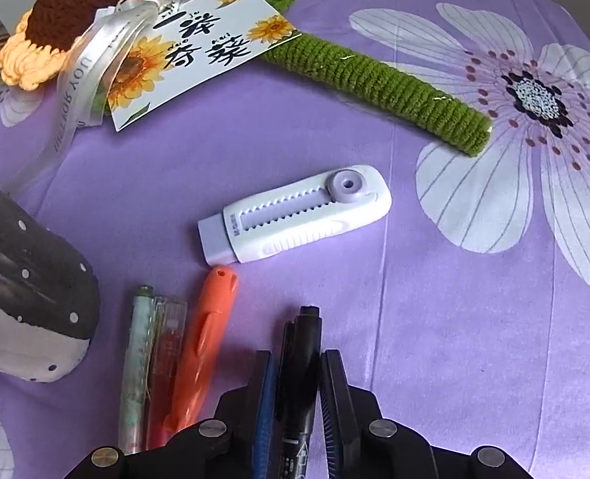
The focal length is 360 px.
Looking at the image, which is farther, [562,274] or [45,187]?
[45,187]

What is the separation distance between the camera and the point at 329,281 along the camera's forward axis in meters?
0.139

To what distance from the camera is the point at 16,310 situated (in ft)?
0.300

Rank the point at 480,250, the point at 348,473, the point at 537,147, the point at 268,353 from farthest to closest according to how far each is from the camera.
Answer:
1. the point at 537,147
2. the point at 480,250
3. the point at 268,353
4. the point at 348,473

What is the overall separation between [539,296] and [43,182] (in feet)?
0.914

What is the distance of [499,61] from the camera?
0.621 ft

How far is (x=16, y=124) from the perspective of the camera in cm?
22.5

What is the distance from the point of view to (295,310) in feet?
0.442

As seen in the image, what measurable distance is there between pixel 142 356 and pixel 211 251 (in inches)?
1.95

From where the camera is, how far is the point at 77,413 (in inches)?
4.83

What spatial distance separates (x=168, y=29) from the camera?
18.3cm

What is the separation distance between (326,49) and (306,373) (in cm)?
15.3

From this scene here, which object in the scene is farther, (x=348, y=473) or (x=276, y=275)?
(x=276, y=275)

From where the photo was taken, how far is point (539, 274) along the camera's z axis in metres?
0.130

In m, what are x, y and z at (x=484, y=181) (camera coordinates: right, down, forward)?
(0.090, -0.029, 0.152)

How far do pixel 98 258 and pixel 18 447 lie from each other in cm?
11.1

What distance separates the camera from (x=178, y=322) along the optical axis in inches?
5.19

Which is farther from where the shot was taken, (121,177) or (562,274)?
(121,177)

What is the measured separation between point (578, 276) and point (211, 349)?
0.539 feet

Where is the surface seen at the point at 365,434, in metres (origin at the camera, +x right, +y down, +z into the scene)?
(0.016, 0.045, 0.072)

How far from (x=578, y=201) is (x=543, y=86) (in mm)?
91

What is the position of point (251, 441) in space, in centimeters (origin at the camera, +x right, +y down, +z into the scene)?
(-1.0, 4.6, 7.2)

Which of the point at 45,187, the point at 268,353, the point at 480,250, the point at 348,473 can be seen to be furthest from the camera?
the point at 45,187
